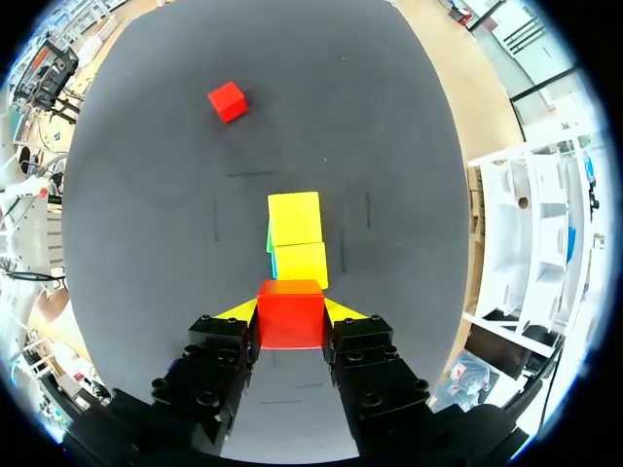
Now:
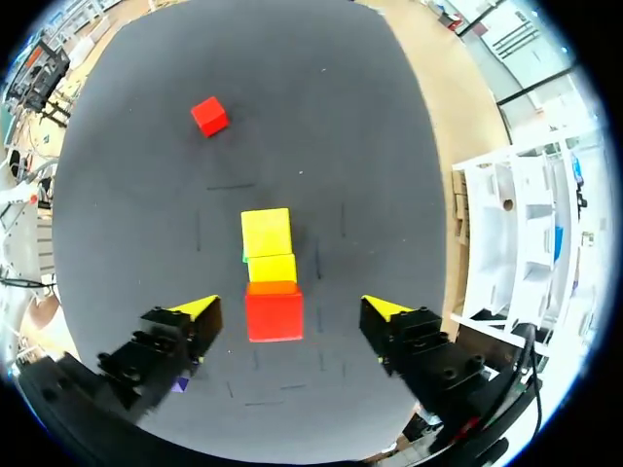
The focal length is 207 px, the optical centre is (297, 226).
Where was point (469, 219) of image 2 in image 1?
[485, 216]
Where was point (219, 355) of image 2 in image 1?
hidden
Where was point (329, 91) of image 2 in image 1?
[350, 80]
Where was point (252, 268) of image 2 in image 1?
[278, 258]
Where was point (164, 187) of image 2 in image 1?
[179, 175]
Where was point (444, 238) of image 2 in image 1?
[467, 234]
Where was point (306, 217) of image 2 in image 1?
[330, 206]
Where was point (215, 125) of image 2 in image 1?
[234, 110]
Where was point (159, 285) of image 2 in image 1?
[172, 278]
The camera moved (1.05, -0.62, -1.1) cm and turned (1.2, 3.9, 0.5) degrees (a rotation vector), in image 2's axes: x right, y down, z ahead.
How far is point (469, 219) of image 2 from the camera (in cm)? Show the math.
In image 1: (485, 216)
Lens distortion: too large to triangulate
Depth ≈ 107.5 cm
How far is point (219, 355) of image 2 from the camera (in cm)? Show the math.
In image 1: hidden, so can't triangulate
Depth ≈ 20.9 cm
